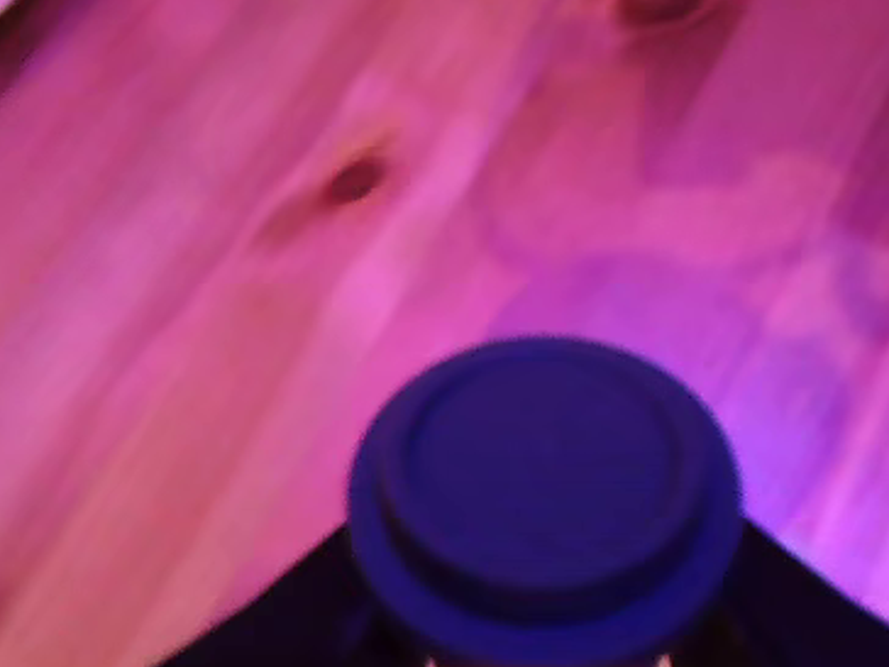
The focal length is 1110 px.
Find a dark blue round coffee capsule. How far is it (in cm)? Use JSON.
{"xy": [545, 524], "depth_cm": 8.2}
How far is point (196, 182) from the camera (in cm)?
31.2
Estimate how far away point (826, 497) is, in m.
0.272
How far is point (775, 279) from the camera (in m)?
0.292
